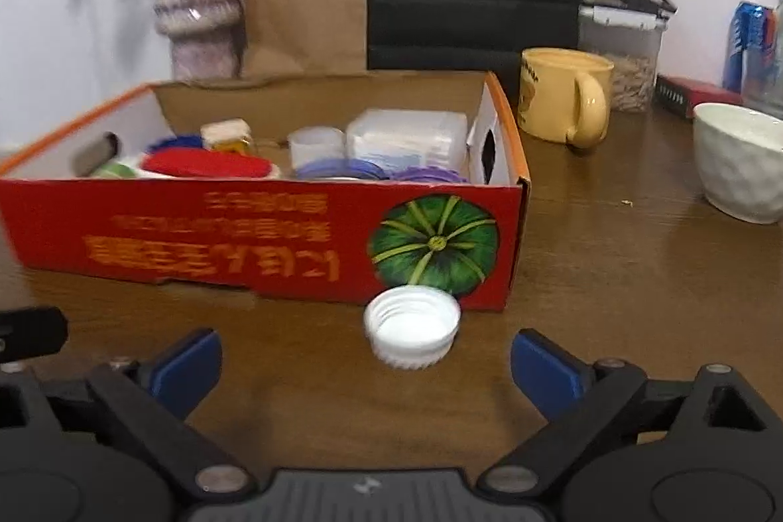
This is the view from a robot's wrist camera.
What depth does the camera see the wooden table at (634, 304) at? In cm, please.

23.4

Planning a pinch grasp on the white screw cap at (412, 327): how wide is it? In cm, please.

4.1

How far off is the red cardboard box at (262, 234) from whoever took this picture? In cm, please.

23.0

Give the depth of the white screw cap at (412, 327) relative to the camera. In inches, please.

8.1

